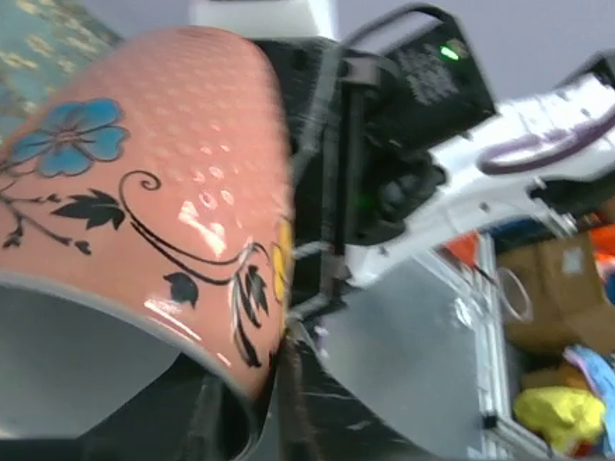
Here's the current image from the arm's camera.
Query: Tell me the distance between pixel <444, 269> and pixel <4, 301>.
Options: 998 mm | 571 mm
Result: 998 mm
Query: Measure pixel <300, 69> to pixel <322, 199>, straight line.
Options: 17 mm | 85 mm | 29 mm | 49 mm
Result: 49 mm
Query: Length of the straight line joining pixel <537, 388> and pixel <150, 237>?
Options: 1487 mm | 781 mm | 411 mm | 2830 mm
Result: 2830 mm
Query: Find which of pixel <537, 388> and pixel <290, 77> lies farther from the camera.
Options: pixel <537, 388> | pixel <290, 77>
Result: pixel <537, 388>
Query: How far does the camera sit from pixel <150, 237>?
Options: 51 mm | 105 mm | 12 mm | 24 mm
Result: 105 mm
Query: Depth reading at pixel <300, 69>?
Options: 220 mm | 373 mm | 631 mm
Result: 220 mm
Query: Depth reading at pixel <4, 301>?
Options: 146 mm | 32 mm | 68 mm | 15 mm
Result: 146 mm
